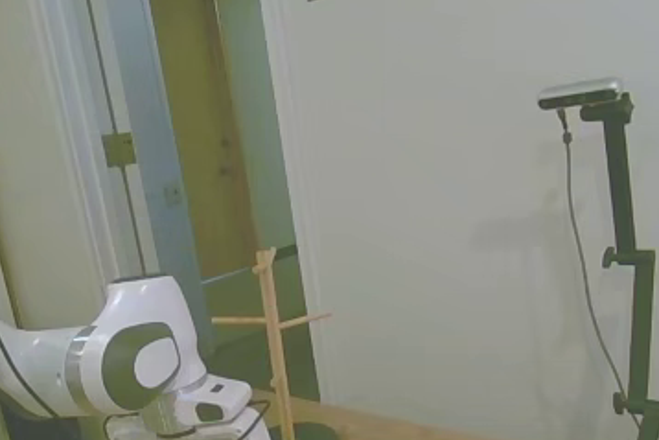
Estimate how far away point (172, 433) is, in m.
0.833
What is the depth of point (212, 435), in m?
0.836
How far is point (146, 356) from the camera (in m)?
0.734
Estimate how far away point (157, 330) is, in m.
0.757
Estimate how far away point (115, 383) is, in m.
0.708
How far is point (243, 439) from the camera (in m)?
0.820
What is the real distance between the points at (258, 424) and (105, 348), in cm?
21.0
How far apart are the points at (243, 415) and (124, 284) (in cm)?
19.9
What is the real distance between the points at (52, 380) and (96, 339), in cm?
6.3
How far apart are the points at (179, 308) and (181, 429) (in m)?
0.142
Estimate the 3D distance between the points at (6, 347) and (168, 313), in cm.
16.4
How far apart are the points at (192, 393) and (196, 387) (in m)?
0.008
